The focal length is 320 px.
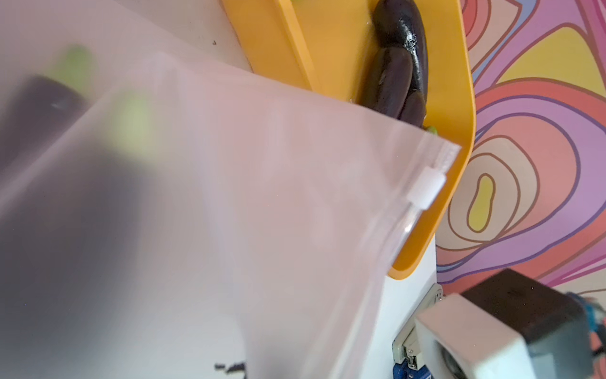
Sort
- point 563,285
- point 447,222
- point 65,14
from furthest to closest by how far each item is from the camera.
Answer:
1. point 447,222
2. point 563,285
3. point 65,14

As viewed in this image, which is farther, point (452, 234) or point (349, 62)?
point (452, 234)

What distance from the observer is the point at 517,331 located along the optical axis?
0.12 metres

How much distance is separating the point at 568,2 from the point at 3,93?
57.2 centimetres

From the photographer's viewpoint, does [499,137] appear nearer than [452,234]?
Yes

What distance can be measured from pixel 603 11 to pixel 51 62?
557 millimetres

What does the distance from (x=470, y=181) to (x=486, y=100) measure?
0.12 metres

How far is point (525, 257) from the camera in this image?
53.1 centimetres

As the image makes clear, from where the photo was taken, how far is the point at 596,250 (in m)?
0.48

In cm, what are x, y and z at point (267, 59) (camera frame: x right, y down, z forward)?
(-2.6, -8.4, 21.7)

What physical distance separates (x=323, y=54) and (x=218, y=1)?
4.57 inches

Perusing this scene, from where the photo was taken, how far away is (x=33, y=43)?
0.14 metres

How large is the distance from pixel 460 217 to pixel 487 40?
0.860ft

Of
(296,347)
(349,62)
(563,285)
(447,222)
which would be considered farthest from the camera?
(447,222)

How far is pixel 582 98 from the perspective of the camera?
0.44 m

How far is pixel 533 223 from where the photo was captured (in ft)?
1.68

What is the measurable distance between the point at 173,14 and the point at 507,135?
0.49 meters

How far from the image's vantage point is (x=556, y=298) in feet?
0.42

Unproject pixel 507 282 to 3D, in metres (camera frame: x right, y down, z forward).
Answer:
(0.082, 0.035, 0.142)

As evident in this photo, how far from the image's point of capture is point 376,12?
1.123ft

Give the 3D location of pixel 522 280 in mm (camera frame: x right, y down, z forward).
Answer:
(87, 34, 140)

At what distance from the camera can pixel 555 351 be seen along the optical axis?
121mm

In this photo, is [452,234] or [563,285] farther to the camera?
[452,234]
